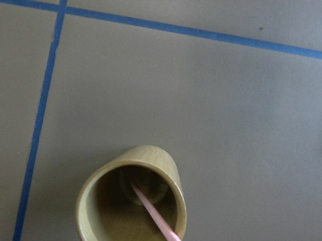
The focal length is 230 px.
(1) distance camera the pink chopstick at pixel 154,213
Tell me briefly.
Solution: Looks like 7.7 inches.
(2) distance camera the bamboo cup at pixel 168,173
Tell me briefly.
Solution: Looks like 6.9 inches.
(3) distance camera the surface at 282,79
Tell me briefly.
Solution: Looks like 11.8 inches.
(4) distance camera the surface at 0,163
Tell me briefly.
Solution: Looks like 11.9 inches.
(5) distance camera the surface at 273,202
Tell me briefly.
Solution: Looks like 11.7 inches.
